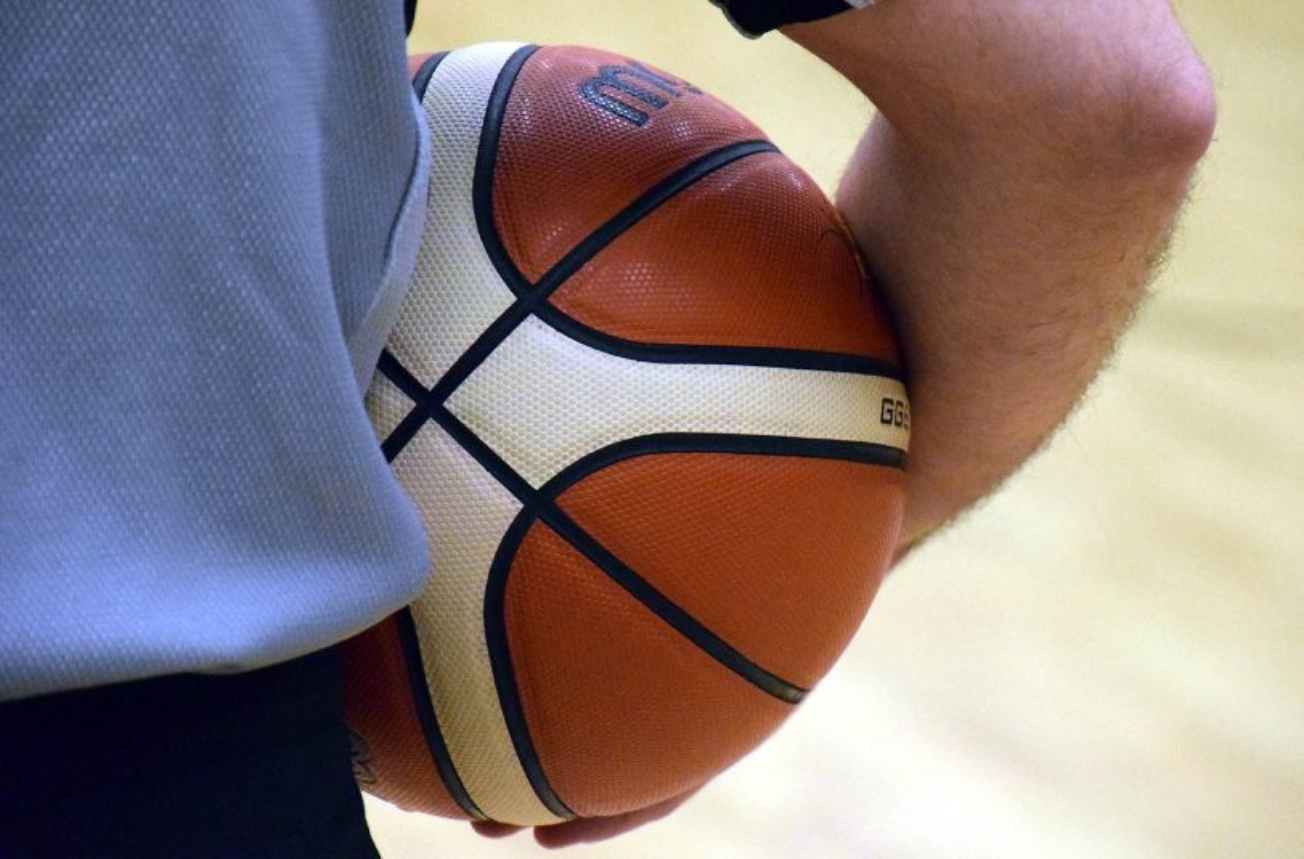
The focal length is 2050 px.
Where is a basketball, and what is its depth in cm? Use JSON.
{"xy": [620, 442], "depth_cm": 62.2}
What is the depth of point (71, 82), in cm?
45.2
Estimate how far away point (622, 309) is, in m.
0.624
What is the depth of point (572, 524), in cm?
62.3
